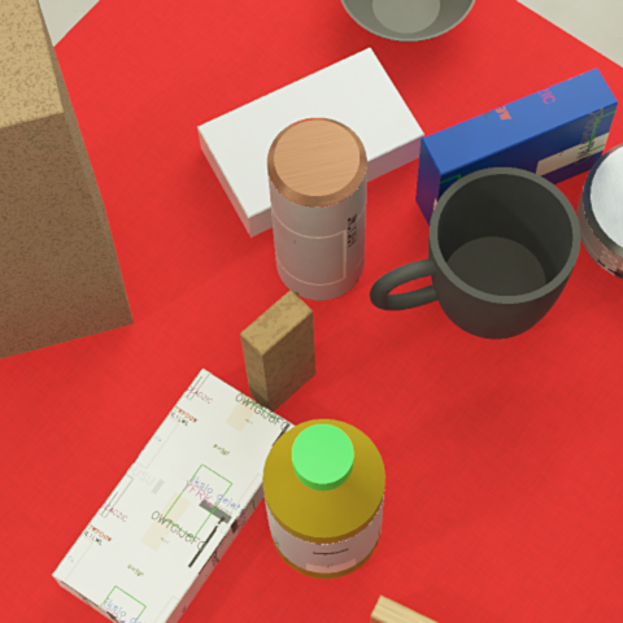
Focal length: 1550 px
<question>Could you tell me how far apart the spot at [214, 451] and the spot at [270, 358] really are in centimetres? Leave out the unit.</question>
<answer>7</answer>
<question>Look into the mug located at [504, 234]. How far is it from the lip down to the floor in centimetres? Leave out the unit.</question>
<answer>7</answer>
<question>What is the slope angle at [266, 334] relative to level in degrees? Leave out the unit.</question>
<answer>0</answer>
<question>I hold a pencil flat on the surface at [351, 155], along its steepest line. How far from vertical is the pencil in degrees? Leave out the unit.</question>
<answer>90</answer>
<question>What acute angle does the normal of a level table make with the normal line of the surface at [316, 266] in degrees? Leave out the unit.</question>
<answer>90</answer>
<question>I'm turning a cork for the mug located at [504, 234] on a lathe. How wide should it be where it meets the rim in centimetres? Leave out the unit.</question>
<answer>8</answer>
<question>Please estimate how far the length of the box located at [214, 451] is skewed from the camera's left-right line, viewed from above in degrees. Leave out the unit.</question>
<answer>57</answer>
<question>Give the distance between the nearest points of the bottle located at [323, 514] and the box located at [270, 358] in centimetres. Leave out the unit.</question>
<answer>4</answer>
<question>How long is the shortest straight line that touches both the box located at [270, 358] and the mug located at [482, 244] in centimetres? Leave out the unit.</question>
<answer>4</answer>
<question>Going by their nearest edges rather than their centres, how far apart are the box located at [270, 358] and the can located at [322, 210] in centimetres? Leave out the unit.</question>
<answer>3</answer>
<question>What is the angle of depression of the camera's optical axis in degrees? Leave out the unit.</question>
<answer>67</answer>
